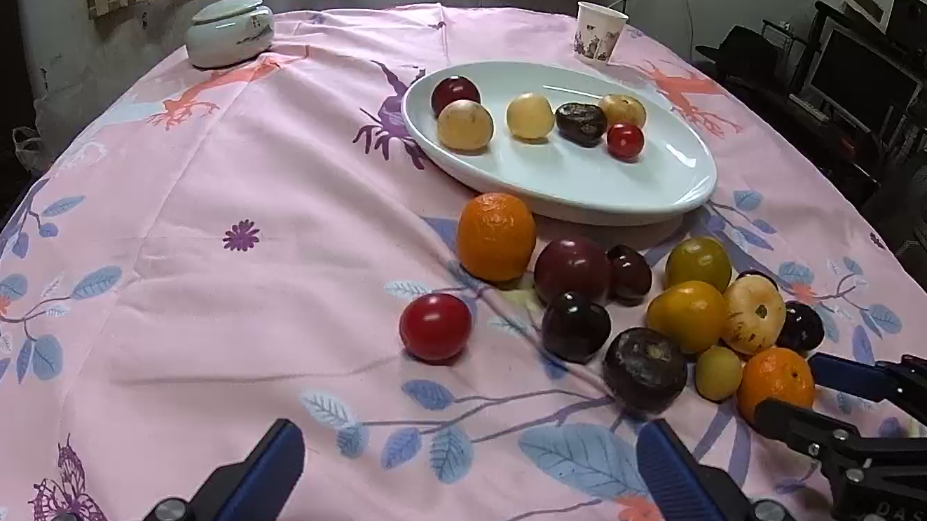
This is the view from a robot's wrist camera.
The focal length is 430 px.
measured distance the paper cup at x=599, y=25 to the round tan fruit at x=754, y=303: 0.46 m
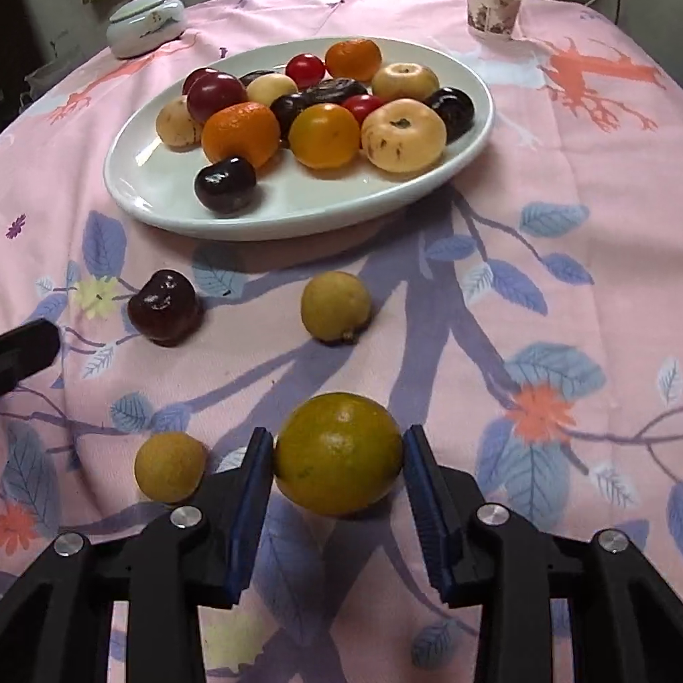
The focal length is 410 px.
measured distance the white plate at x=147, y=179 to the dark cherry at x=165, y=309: 0.13 m
